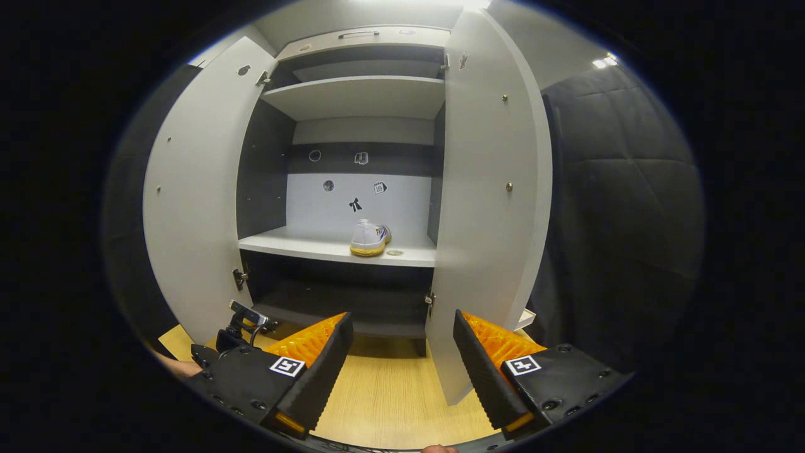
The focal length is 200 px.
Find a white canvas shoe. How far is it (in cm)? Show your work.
Position in the image: (373, 234)
Edge pixels: (353, 234), (384, 245)
Size in pixels = sqrt((384 - 353)^2 + (245 - 234)^2) = 33 px
Actual size: about 6.5 cm
Depth = focal length * actual size / size in pixels = 200 * 6.5 / 33 = 39.4 cm
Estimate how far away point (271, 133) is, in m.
0.43
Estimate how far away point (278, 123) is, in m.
0.45
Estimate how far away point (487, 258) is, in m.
0.18
